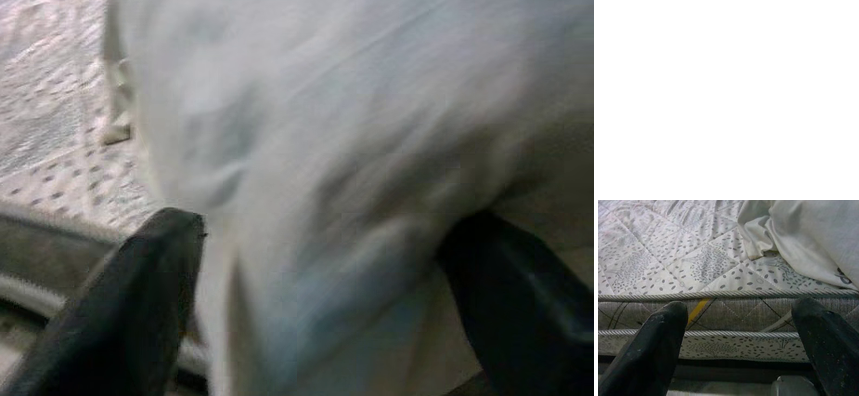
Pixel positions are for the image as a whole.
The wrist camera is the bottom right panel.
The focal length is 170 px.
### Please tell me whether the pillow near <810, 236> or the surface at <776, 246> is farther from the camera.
the surface at <776, 246>

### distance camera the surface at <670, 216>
approx. 451 mm

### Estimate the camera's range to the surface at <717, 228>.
approx. 371 mm

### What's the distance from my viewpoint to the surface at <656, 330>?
approx. 65 mm

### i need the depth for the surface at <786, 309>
approx. 236 mm

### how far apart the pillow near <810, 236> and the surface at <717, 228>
approx. 211 mm

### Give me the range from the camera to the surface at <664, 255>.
approx. 334 mm

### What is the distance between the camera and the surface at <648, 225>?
approx. 433 mm

